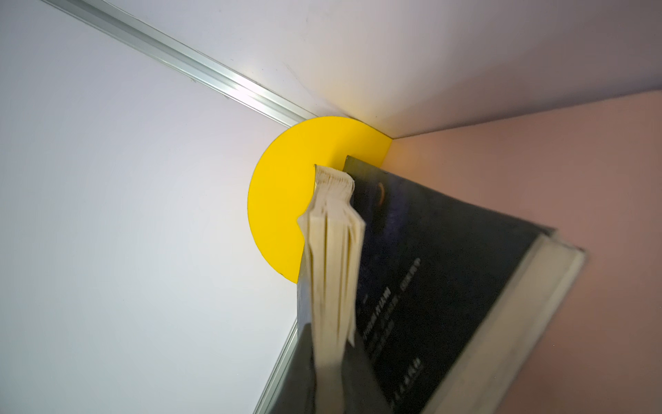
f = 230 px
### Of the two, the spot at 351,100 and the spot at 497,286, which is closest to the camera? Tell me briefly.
the spot at 497,286

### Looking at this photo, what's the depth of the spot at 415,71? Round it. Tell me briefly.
That's 5 in.

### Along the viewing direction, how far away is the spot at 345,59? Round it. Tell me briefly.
The spot at 345,59 sits about 6 in away.

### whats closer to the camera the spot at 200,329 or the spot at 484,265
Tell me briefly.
the spot at 484,265

